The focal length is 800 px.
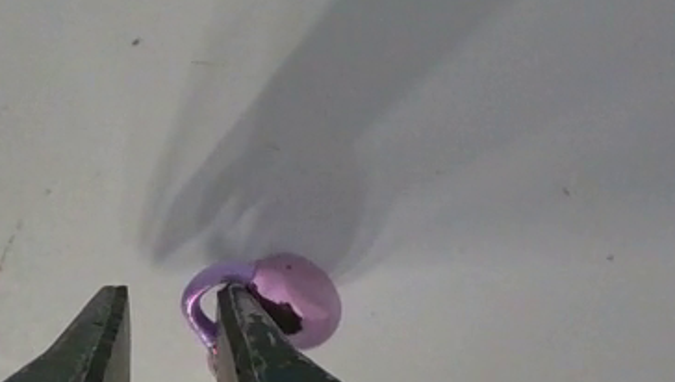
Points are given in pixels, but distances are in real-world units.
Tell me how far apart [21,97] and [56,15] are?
0.017 metres

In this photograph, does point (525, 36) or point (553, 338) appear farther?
point (553, 338)

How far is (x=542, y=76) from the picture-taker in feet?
0.475

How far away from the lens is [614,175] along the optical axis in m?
0.153

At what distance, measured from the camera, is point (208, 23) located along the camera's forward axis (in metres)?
0.136

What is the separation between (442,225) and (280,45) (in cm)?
4.5

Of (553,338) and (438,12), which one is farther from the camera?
(553,338)

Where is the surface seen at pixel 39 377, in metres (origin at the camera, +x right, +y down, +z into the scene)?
(-0.036, 0.023, 0.092)

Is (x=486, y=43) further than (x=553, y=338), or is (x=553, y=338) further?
(x=553, y=338)

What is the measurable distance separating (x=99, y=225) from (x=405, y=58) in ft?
0.211

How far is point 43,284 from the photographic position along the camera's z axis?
0.153 m

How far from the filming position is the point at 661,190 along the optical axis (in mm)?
155

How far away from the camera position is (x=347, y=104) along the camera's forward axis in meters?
0.144

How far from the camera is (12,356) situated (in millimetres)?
159

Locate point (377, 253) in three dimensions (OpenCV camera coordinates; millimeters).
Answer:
(7, 12, 155)

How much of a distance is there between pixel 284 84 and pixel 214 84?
1.2cm

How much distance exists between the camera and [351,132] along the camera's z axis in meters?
0.146

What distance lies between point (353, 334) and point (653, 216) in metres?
0.058

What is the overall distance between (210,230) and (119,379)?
50mm

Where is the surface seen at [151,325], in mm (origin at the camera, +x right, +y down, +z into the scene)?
(-38, 27, 158)

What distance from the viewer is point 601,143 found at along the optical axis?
15.0 centimetres
